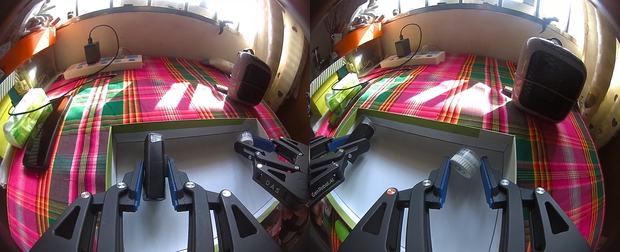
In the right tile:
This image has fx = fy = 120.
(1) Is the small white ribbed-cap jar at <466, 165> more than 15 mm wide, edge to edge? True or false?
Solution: True
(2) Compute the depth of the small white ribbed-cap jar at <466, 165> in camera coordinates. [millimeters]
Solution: 104
